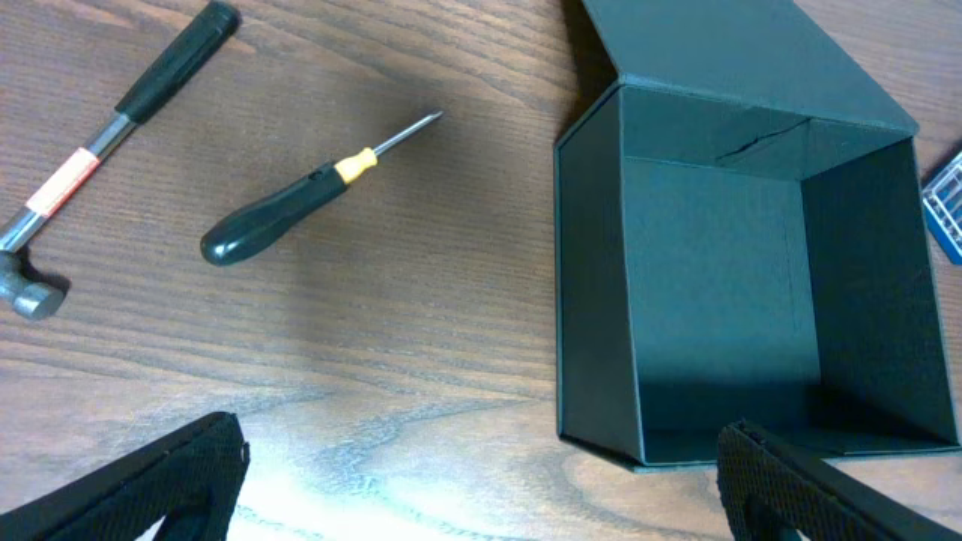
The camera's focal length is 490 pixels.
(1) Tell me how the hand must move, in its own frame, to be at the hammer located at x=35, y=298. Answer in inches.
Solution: 7.9 inches to the left / 1.3 inches down / 4.6 inches forward.
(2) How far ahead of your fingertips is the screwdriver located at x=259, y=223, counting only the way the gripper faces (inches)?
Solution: 6.2 inches.
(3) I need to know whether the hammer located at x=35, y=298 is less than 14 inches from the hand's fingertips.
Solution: Yes.
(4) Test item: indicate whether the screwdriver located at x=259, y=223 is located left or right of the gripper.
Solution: Left.
